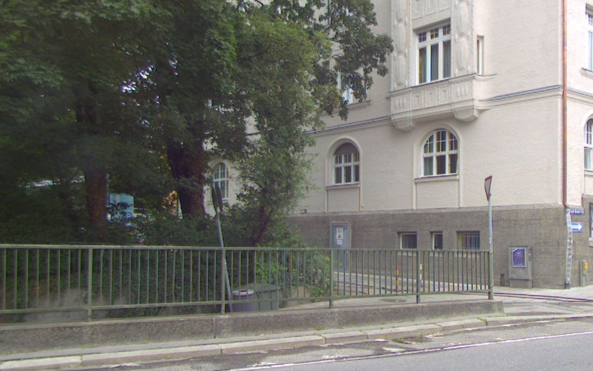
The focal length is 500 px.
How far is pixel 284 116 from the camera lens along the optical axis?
1176 centimetres

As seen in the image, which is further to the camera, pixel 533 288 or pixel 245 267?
pixel 533 288

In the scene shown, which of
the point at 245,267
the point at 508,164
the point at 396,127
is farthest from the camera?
the point at 396,127

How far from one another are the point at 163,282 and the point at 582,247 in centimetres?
1404

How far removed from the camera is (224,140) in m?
17.0

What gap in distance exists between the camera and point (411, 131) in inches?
819

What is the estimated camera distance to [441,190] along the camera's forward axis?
1954 cm

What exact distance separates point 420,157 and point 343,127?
4261mm

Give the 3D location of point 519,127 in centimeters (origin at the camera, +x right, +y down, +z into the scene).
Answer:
(802, -201, 1746)

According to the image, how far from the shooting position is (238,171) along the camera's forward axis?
14.2m

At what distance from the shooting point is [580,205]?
16.8 m

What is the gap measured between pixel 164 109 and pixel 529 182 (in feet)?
40.0

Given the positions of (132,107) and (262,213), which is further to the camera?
(262,213)

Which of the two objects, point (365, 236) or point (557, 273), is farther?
point (365, 236)

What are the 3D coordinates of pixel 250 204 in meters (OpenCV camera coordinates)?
(-1.25, 0.53, 14.32)

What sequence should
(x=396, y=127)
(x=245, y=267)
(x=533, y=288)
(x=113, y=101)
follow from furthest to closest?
(x=396, y=127)
(x=533, y=288)
(x=245, y=267)
(x=113, y=101)

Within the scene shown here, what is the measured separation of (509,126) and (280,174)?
917 cm

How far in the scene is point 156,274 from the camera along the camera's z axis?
1341 cm

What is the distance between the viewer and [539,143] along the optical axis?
17.0 m

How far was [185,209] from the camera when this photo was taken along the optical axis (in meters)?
16.1

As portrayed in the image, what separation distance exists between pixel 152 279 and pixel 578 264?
45.5 feet

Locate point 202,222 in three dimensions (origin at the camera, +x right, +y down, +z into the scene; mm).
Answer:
(-3001, 1161, 16633)

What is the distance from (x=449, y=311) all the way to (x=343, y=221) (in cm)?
1364
